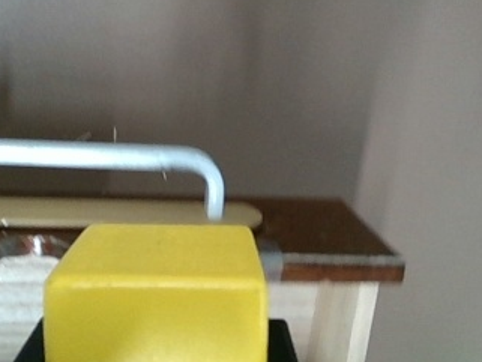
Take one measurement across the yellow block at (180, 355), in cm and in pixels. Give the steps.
Actual span ≈ 5.1 cm
Edge pixels: (45, 355), (268, 355)
Span in pixels = 268 − 45 = 223 px
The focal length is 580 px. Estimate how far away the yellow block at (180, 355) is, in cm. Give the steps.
Distance = focal length × actual span / span in pixels = 580 × 5.1 / 223 = 13.3 cm
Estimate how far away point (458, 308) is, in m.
0.50
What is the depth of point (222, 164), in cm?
43.3
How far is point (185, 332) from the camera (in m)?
0.14
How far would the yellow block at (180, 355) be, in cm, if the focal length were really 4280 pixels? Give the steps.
Distance = focal length × actual span / span in pixels = 4280 × 5.1 / 223 = 97.9 cm
